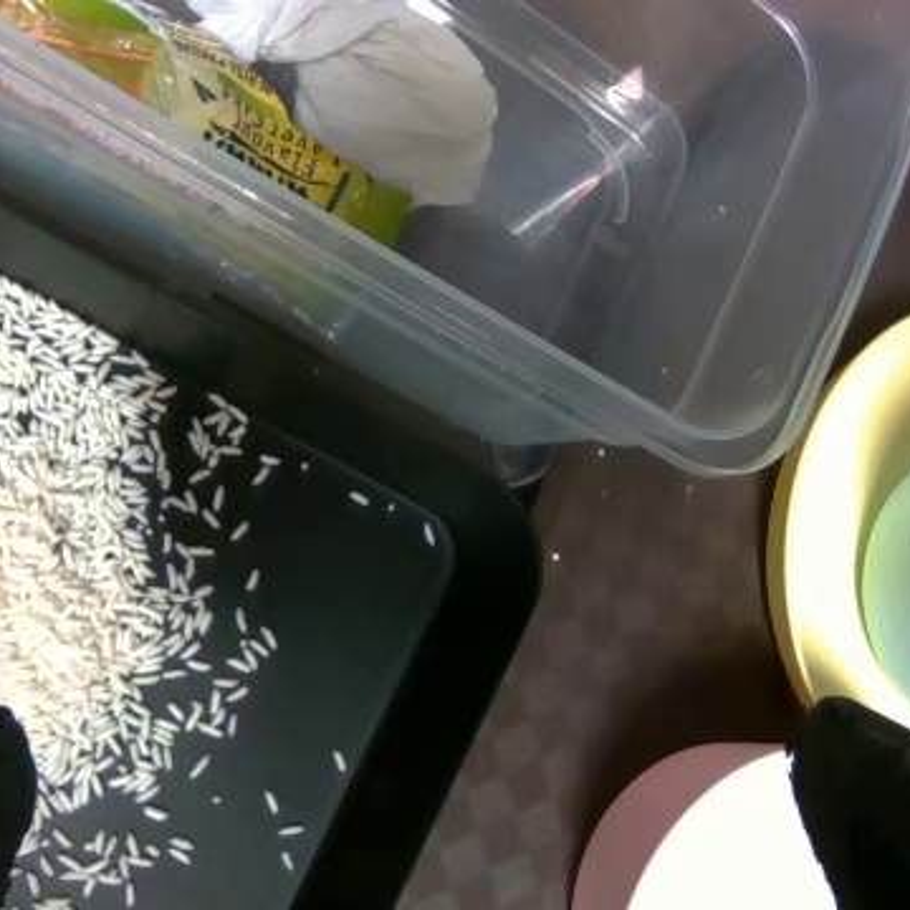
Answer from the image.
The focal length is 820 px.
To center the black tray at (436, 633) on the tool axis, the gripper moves 0.4 in right and 3.1 in down.
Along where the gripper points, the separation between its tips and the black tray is 4.8 in.
